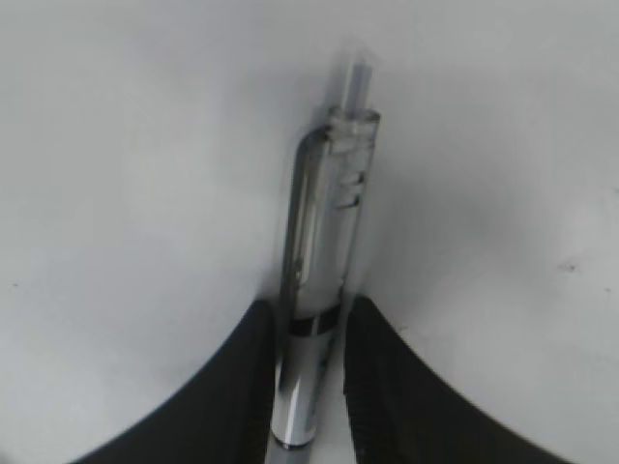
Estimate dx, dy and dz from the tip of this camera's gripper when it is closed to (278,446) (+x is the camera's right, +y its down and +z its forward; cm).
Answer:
(-0.7, 3.4, 0.1)

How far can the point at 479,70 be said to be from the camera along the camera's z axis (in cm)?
9.8

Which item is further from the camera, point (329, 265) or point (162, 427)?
point (329, 265)

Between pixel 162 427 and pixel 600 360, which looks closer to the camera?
pixel 162 427

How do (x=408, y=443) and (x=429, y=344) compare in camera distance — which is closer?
(x=408, y=443)

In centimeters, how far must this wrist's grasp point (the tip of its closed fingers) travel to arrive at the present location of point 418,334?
2.9

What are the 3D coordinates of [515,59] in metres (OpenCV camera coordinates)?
(0.042, -0.031, 0.098)

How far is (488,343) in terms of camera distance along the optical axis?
12.2 cm

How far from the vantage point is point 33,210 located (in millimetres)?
108

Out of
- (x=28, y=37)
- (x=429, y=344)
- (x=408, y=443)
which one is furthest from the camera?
(x=429, y=344)

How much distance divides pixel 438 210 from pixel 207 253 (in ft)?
0.180

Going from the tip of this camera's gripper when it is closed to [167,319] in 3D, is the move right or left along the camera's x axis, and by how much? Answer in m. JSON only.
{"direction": "left", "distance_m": 0.034}

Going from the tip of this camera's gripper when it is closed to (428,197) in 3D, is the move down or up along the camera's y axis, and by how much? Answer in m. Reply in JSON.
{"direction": "up", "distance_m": 0.029}

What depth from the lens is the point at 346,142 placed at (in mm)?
95

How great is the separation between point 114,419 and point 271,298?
2.25 inches

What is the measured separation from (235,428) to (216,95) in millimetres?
64

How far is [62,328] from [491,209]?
108mm

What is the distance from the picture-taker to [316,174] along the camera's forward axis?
9.8 centimetres

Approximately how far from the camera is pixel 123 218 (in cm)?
10.9

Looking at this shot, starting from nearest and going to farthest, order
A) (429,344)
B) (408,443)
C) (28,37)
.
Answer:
(408,443) → (28,37) → (429,344)

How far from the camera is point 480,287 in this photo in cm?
11.6

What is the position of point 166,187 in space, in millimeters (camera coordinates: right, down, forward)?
(-32, -6, 106)

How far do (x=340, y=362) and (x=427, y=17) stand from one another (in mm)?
85

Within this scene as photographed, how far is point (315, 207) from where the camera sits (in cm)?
10.0

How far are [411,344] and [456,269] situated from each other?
0.077ft

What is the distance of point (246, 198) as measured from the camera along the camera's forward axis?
107 mm

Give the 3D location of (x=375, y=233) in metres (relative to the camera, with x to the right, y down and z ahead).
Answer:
(0.015, 0.005, 0.111)
